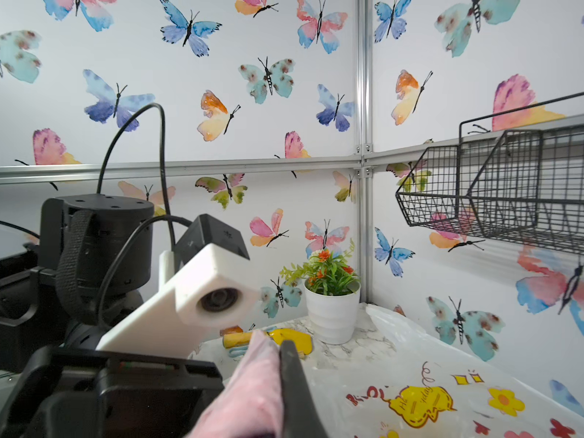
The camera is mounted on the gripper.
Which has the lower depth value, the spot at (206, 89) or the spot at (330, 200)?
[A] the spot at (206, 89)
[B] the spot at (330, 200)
A
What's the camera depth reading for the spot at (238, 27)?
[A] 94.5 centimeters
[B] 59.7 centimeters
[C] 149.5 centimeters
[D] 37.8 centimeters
B
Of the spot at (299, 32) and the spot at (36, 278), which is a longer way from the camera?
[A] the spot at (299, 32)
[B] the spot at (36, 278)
A
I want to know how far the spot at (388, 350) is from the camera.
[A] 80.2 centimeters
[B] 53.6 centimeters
B
